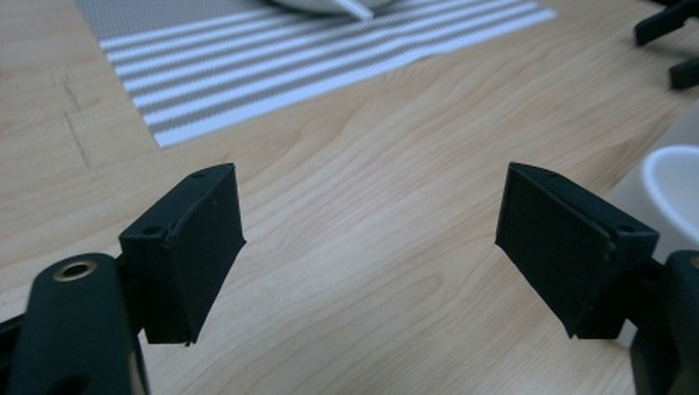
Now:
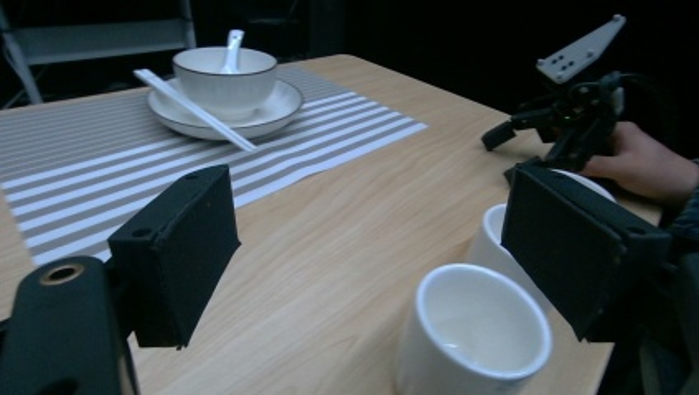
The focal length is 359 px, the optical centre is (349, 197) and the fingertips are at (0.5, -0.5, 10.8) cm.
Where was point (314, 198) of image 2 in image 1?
[433, 82]
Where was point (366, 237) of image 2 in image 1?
[500, 129]
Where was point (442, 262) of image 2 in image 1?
[592, 167]
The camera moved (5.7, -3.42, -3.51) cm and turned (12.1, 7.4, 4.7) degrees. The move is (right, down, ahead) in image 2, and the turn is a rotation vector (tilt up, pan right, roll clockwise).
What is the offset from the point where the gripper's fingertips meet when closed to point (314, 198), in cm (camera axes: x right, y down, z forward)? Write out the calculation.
In image 1: (433, 82)
Lens distortion: small
Without the rotation = (433, 82) rotated by (-12.1, -7.4, -4.7) degrees = (377, 159)
Parallax in x = 377 - 314 = 63 px
Pixels from centre = 377 - 349 = 28 px
Depth = (focal length · move right - pixels from centre · move ahead) / parallax = (359 · 5.7 - 28 · (-3.51)) / 63 = (2046.3 - (-98.28)) / 63 = 2144.58 / 63 = 34.0 cm
Right of the camera = (x - centre x) · depth / focal length = (314 - 349) · 34.0 / 359 = -3.3 cm
Down from the camera = (y - centre y) · depth / focal length = (198 - 197) · 34.0 / 359 = 0.1 cm
From the fingertips = (right, down, depth) - fingertips = (-3.3, 0.1, 34.0) - (0.5, -0.5, 10.8) = (-3.8, 0.6, 23.2) cm
Between the fingers? no
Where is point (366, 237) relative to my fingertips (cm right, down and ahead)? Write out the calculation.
In image 1: (500, 129)
Lens distortion: small
Without the rotation = (500, 129) rotated by (-12.1, -7.4, -4.7) degrees = (443, 197)
Parallax in x = 443 - 366 = 77 px
Pixels from centre = 443 - 349 = 94 px
Depth = (focal length · move right - pixels from centre · move ahead) / parallax = (359 · 5.7 - 94 · (-3.51)) / 77 = (2046.3 - (-329.94)) / 77 = 2376.24 / 77 = 30.9 cm
Right of the camera = (x - centre x) · depth / focal length = (366 - 349) · 30.9 / 359 = 1.5 cm
Down from the camera = (y - centre y) · depth / focal length = (237 - 197) · 30.9 / 359 = 3.4 cm
From the fingertips = (right, down, depth) - fingertips = (1.5, 3.4, 30.9) - (0.5, -0.5, 10.8) = (1.0, 3.9, 20.1) cm
Between the fingers? no
